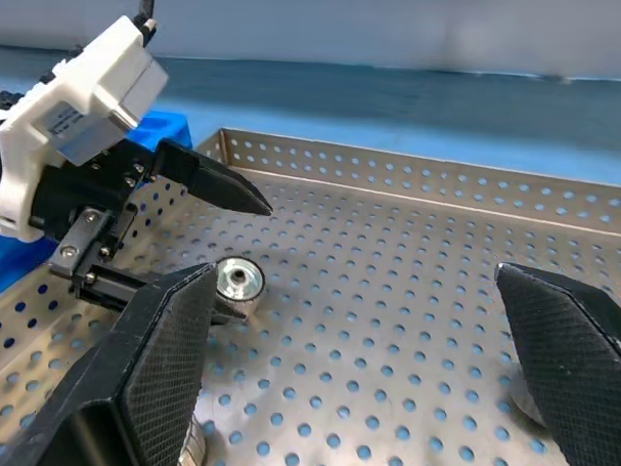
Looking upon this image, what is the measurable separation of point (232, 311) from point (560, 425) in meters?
0.184

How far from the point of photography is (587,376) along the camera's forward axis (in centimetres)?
6.9

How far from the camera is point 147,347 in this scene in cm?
6.4

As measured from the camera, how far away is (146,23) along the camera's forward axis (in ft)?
0.539

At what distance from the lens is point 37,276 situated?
234 mm

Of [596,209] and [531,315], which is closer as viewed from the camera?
[531,315]

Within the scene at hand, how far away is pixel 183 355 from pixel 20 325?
0.692ft

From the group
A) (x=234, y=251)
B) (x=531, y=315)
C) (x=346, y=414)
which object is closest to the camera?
(x=531, y=315)

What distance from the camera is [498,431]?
0.626ft

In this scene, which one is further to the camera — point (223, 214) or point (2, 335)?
point (223, 214)

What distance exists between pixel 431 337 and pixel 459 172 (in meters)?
0.147

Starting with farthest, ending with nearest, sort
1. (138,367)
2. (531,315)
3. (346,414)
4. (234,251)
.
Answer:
(234,251), (346,414), (531,315), (138,367)

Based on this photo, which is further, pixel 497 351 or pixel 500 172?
pixel 500 172

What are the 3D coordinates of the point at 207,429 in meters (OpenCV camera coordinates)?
(-0.050, 0.096, 0.195)

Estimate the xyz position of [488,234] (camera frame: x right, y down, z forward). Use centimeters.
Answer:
(13.3, 0.1, 30.1)

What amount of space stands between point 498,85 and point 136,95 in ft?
1.670

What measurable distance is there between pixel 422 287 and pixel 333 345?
0.241 ft

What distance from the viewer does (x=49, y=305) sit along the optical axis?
0.804ft

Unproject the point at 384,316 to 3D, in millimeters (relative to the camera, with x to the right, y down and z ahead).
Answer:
(44, 51, 244)

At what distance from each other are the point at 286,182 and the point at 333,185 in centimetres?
4.3

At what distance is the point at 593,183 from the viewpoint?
0.955ft

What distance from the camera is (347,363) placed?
22.1cm

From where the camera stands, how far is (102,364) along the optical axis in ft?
0.199
